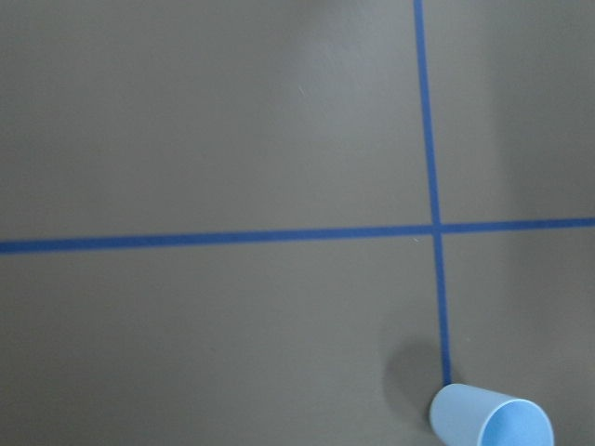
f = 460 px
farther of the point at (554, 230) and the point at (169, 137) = point at (554, 230)
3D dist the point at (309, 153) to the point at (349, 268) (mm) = 109
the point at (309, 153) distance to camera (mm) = 405
